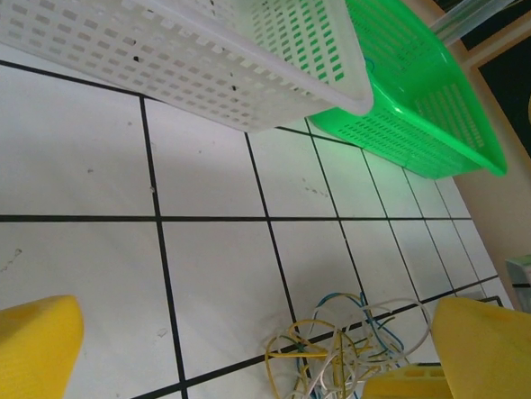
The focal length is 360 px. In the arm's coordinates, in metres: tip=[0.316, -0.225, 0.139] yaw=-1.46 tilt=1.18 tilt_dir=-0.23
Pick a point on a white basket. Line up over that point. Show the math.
White basket: pixel (190, 48)
Spot straight below the gripper: (92, 366)
Offset right in the image ≈ -0.012 m (measured parallel to the ground, though from here the point appears right of the landing spot)
Offset up in the image ≈ 0.155 m
Image right, in the arm's axes = (cos(yaw), sin(yaw)) = (cos(-1.46), sin(-1.46)) = (0.111, -0.994)
Image up, in the arm's axes = (-sin(yaw), cos(yaw)) = (0.994, 0.111)
Move = offset right × image right + offset up × image up = -0.012 × (0.111, -0.994) + 0.155 × (0.994, 0.111) = (0.153, 0.029) m
Target = tip + move = (0.316, -0.225) + (0.153, 0.029) = (0.469, -0.196) m
Length of the move = √(0.153² + 0.029²) = 0.156 m
Lined up before moving (within 0.02 m)? 0.156 ≥ 0.02, so no
